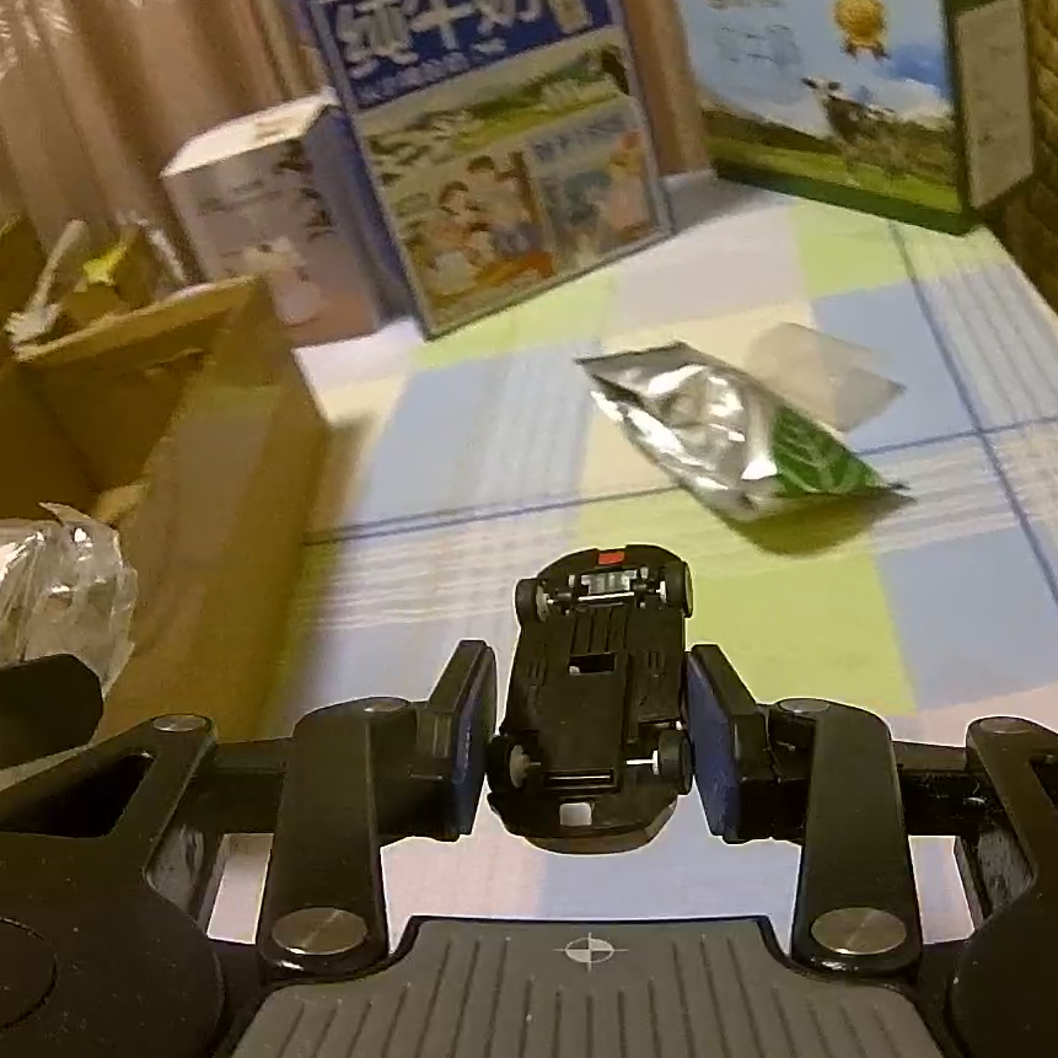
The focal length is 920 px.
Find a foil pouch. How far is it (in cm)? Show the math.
Location: (696, 413)
Endpoints: (688, 490), (763, 385)
Size in pixels = √((763 - 688)² + (490 - 385)²) = 129 px
True size ≈ 6.7 cm
Distance = focal length · true size / size in pixels = 920 · 6.7 / 129 = 47.8 cm
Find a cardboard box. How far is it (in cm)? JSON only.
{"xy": [866, 75], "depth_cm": 62.1}
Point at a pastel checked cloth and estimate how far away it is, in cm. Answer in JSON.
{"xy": [1043, 574], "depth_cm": 37.7}
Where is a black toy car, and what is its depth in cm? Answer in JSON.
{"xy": [586, 757], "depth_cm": 12.1}
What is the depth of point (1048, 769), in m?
0.077
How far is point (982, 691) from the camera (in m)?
0.339
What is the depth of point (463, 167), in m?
0.647
